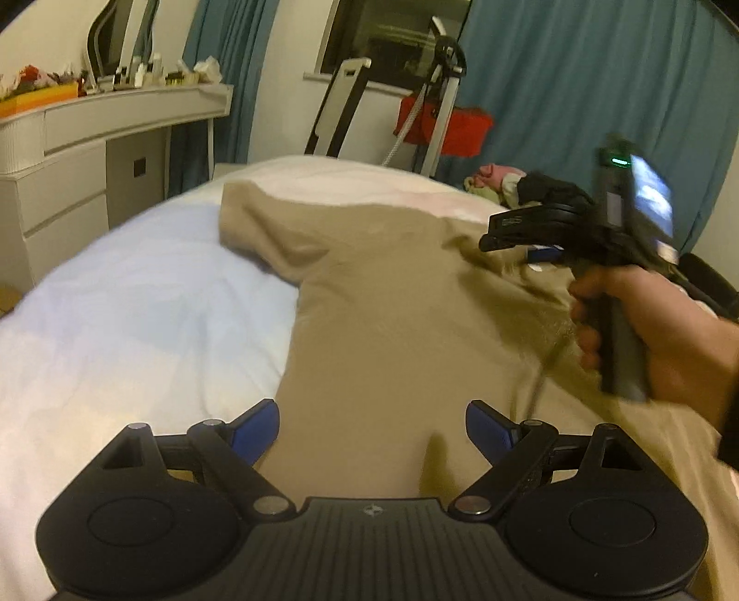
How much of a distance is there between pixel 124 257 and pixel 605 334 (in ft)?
1.262

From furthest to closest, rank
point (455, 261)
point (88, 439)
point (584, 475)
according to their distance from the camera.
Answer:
point (455, 261), point (88, 439), point (584, 475)

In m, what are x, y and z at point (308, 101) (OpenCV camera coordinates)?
(-0.327, -1.105, 1.484)

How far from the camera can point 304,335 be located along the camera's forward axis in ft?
0.728

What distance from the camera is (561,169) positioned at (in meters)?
1.397

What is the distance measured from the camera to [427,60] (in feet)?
4.466

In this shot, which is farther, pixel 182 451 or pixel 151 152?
pixel 151 152

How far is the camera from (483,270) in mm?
349

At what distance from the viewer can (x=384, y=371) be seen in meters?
0.218

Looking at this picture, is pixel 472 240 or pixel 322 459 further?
pixel 472 240

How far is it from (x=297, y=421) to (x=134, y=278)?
18.3 centimetres

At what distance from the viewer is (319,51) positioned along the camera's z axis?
1.325 metres

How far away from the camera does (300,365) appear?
0.666 feet

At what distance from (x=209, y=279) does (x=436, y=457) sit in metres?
0.211

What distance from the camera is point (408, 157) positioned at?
3.851 feet

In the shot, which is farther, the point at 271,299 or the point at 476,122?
the point at 476,122

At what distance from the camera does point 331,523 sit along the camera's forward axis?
55 millimetres

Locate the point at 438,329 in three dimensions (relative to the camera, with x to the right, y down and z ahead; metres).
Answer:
(0.050, 0.009, 0.263)

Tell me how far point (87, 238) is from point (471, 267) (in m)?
1.100

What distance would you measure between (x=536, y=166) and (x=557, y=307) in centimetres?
144.8

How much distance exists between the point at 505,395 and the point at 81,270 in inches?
14.08

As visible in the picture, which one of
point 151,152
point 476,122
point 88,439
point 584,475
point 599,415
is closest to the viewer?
point 584,475

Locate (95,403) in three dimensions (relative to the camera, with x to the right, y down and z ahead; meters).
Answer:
(-0.155, 0.047, 0.142)
